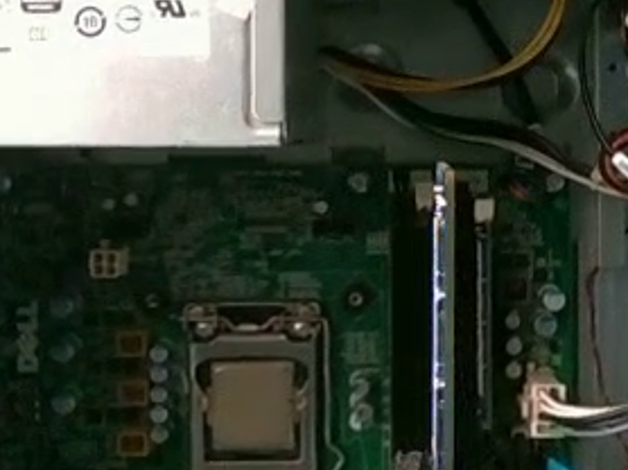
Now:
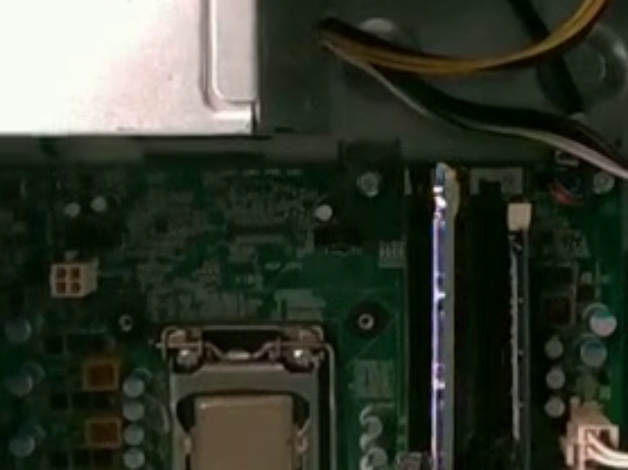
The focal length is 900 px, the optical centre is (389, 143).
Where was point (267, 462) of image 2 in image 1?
[272, 416]
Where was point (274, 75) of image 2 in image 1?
[294, 100]
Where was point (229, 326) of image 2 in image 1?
[240, 303]
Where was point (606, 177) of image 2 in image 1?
[557, 178]
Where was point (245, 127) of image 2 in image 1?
[275, 141]
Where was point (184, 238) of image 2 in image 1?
[201, 228]
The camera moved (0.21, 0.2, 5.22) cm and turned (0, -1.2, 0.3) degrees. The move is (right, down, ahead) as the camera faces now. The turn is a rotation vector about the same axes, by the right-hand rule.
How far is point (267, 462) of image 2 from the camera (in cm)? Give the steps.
In image 1: (272, 416)
Lens distortion: small
With the camera's turn undone = (272, 416) rotated by (0, 1.2, -0.3) degrees = (293, 416)
Shift in y = 416 - 462 = -46 px
Pixels from centre = 416 - 143 = 273 px
Depth = (focal length * move down - pixels from centre * move ahead) / shift = (900 * 0.2 - 273 * 5.22) / (-46) = (180 - 1425.06) / (-46) = -1245.06 / (-46) = 27.1 cm
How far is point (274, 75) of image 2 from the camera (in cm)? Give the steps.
In image 1: (294, 100)
Lens distortion: small
With the camera's turn undone = (294, 100) rotated by (0, 1.2, -0.3) degrees = (313, 101)
Shift in x = 313 - 274 = 39 px
Pixels from centre = 313 - 389 = -76 px
Depth = (focal length * move right - pixels from centre * move ahead) / shift = (900 * 0.21 - (-76) * 5.22) / 39 = (189 - (-396.72)) / 39 = 585.72 / 39 = 15.0 cm
